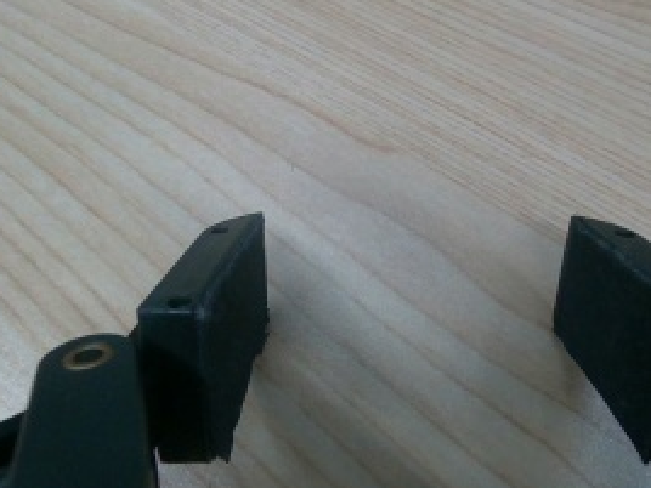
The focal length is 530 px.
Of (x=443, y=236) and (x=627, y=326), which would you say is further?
(x=443, y=236)

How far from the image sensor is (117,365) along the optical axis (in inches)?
2.54

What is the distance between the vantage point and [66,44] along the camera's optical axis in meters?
0.152

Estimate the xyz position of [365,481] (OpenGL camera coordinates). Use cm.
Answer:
(0.7, -4.2, -9.3)

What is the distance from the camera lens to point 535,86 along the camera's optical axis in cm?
13.4

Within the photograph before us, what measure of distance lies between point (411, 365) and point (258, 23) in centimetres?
10.7

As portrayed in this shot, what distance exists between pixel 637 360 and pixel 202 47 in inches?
5.14

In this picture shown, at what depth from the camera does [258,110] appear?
136 mm

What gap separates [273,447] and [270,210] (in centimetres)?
5.1

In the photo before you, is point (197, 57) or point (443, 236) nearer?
point (443, 236)

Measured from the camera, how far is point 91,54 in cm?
14.9

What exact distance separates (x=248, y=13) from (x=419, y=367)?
11.3cm

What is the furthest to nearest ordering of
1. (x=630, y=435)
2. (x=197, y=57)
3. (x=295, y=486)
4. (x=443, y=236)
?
1. (x=197, y=57)
2. (x=443, y=236)
3. (x=295, y=486)
4. (x=630, y=435)

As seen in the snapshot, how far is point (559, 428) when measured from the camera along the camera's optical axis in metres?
0.094

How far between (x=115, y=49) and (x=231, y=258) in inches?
4.01

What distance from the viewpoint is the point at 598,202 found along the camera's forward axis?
0.382ft

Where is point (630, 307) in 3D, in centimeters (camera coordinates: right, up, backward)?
(4.2, -0.9, -7.0)

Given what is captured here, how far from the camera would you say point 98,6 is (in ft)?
0.522

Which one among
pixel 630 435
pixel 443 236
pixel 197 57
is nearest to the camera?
pixel 630 435

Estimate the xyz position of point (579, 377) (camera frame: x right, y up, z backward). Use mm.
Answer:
(49, -26, -98)

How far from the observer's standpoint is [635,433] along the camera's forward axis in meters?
0.070

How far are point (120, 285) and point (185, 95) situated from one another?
0.178 feet

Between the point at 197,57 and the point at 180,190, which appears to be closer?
the point at 180,190
